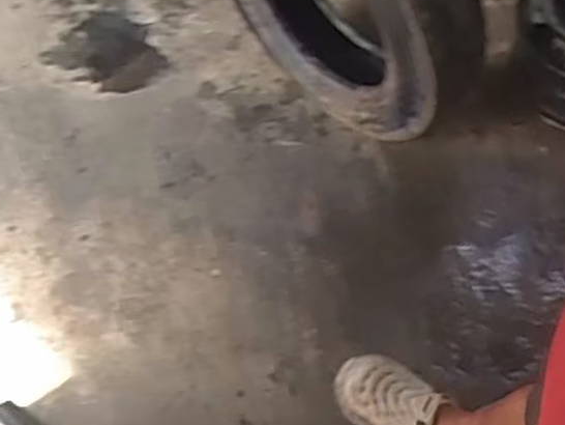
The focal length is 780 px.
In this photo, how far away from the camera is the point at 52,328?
1.615 metres

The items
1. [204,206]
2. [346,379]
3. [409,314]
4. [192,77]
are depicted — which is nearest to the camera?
[346,379]

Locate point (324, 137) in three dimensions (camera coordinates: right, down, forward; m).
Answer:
(0.097, -0.169, 1.773)

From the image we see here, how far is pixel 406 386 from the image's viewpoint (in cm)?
129.4

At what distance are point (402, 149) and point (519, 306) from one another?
1.363 ft

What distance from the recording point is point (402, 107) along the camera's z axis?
4.961 ft

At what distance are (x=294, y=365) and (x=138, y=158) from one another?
0.613 metres

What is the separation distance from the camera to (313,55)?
1.719 metres

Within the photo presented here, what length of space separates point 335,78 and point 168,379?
0.706 meters

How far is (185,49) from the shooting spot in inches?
76.37

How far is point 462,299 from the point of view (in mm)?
1542

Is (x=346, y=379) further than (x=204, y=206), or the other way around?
(x=204, y=206)

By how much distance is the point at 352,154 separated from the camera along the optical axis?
173.9cm

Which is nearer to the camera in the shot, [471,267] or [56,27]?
[471,267]

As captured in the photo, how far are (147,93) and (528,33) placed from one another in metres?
0.879

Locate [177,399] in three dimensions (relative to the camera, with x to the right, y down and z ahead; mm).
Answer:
(-188, 345, 1513)

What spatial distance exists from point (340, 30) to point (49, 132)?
691mm

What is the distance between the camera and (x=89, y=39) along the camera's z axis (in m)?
1.986

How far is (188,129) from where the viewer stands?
1830mm

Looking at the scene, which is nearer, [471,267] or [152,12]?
[471,267]

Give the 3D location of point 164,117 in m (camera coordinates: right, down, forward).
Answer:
(-0.263, -0.216, 1.844)

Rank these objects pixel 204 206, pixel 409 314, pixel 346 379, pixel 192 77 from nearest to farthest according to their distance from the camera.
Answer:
pixel 346 379, pixel 409 314, pixel 204 206, pixel 192 77

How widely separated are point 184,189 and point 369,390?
0.665 metres
